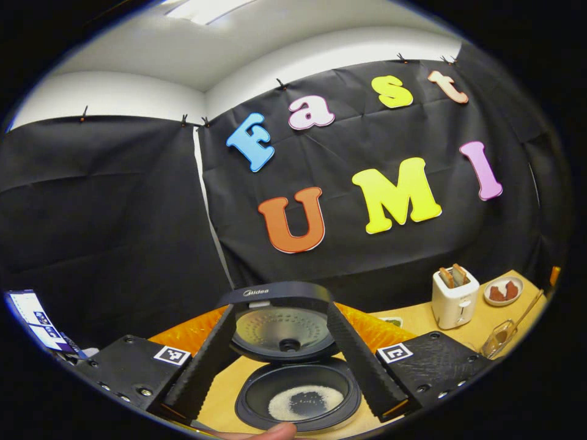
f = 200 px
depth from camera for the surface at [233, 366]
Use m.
I'd estimate 0.446 metres.

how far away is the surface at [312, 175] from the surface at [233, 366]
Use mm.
It comes to 919 millimetres.

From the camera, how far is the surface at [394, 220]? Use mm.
693 millimetres, roughly.

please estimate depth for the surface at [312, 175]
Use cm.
About 85.1 centimetres.

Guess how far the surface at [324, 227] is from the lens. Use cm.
80.5 centimetres, roughly.

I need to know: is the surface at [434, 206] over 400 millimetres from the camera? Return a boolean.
true

